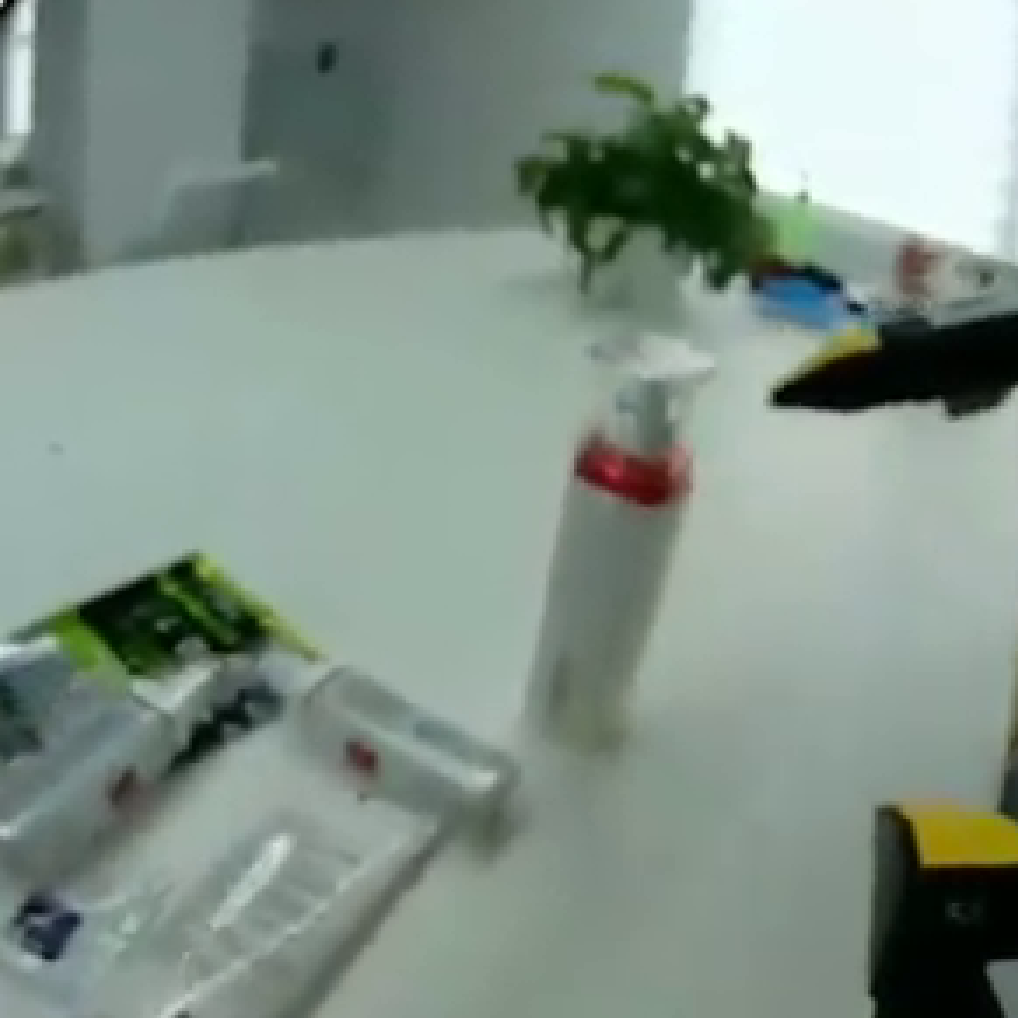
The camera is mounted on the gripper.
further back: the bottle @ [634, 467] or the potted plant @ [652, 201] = potted plant
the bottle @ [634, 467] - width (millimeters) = 42
